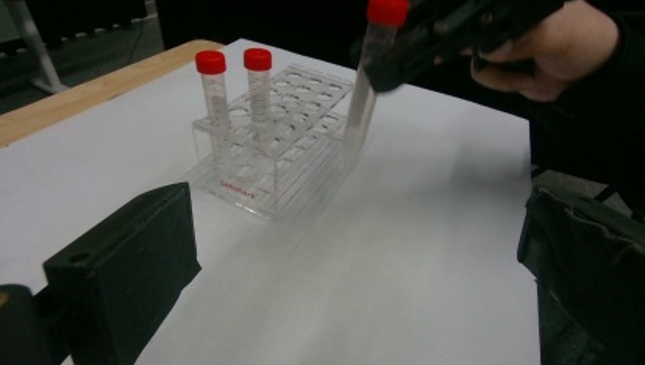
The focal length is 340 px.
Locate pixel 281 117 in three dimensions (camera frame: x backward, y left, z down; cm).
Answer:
(-29.8, 3.6, -5.7)

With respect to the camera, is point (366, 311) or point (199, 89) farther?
point (199, 89)

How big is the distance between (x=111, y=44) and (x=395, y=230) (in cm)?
227.5

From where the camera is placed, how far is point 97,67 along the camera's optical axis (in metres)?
1.737

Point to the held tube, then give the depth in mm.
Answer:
(359, 108), 221 mm

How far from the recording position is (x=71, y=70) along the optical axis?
1.683m

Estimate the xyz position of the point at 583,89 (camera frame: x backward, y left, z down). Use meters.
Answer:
(-0.245, -0.191, -0.068)

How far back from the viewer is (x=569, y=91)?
0.251 meters

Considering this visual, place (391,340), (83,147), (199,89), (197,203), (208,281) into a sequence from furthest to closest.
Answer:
(199,89) → (83,147) → (197,203) → (208,281) → (391,340)

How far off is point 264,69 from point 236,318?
0.179m

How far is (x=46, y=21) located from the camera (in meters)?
1.778

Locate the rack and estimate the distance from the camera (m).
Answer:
(277, 148), 0.260 m

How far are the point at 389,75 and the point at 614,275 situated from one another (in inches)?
6.11

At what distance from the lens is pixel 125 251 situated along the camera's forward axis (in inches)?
2.49

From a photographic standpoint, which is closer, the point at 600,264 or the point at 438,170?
the point at 600,264

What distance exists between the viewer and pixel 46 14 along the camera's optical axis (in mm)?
1768

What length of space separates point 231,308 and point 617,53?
31.3 cm

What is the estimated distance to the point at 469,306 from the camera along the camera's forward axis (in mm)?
251

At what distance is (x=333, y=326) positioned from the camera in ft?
0.755
